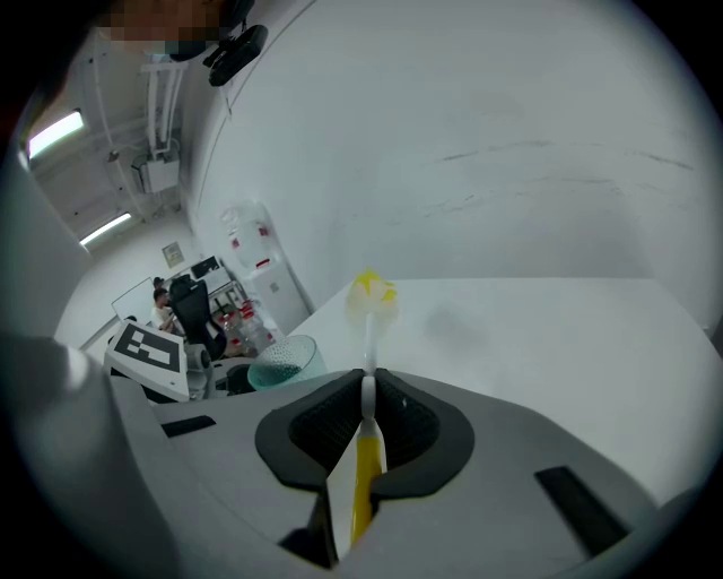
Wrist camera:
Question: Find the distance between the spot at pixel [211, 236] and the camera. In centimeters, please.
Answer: Looks like 208.2 centimeters.

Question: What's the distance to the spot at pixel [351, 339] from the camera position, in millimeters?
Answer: Looks like 313 millimeters.

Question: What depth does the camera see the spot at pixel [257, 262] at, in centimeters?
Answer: About 104.2 centimeters from the camera.

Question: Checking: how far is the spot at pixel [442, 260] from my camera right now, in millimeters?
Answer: It's 588 millimeters away.

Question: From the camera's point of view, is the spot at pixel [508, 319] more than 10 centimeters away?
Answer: yes

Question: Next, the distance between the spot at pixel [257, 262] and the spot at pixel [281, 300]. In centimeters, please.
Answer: roughly 31.0 centimeters

